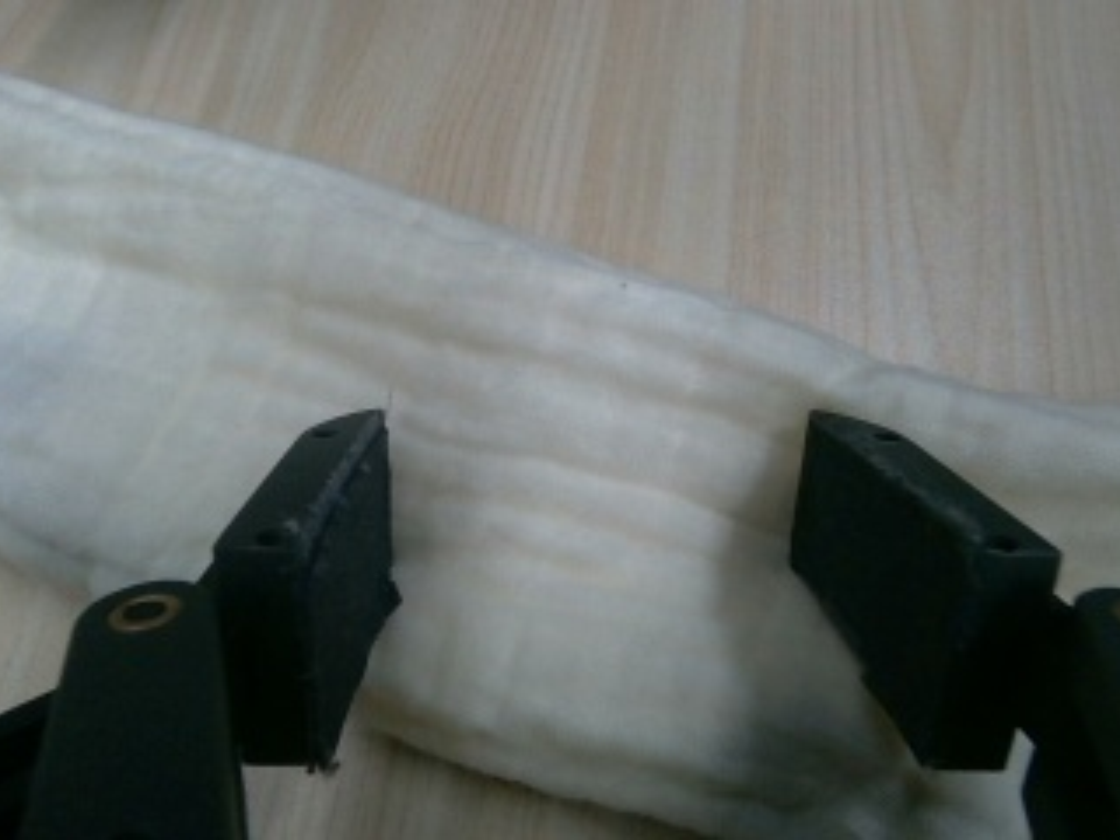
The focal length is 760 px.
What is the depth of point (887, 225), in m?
0.136
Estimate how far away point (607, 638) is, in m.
0.088
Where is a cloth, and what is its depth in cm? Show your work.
Pixel: (138, 351)
Edges: (419, 745), (556, 253)
Size in pixels = sqrt((556 - 419)^2 + (745 - 253)^2) = 511 px
True size ≈ 6.9 cm
Distance from the camera = focal length * true size / size in pixels = 760 * 6.9 / 511 = 10.3 cm
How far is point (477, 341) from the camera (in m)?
0.101
